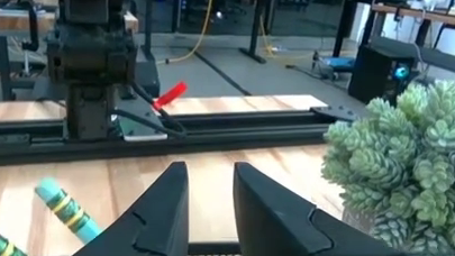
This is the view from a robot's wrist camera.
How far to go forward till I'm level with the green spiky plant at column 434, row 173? About 0.08 m.
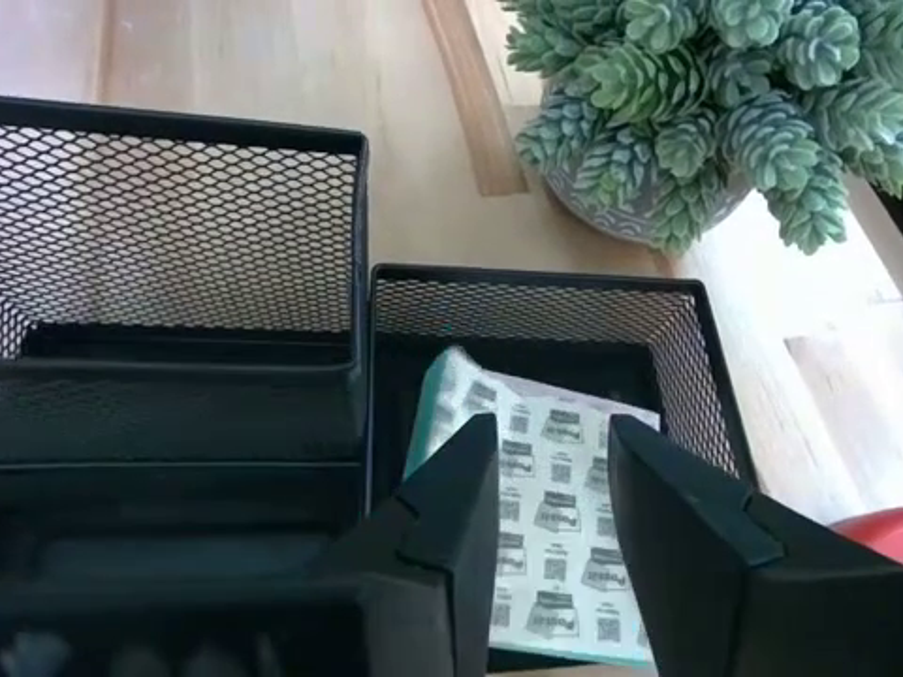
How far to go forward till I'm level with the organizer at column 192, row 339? About 0.09 m.
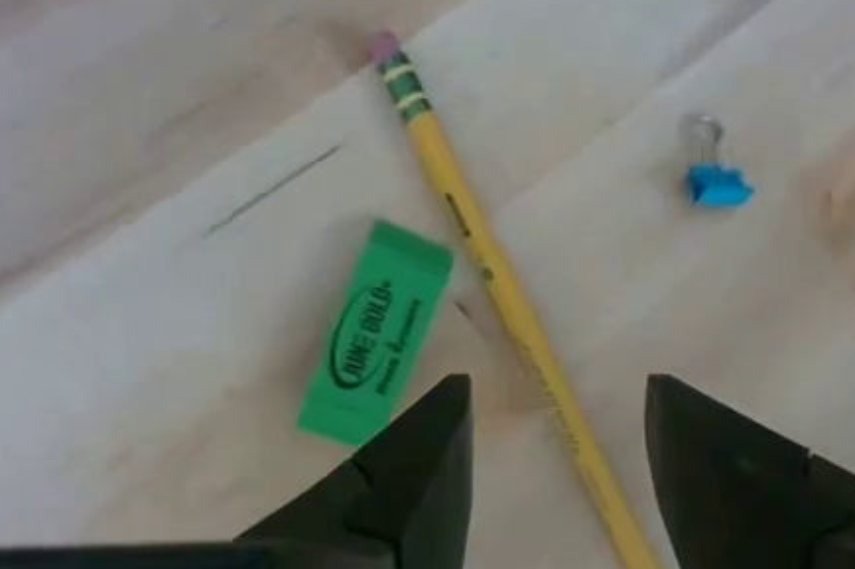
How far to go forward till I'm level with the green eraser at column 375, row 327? About 0.03 m.
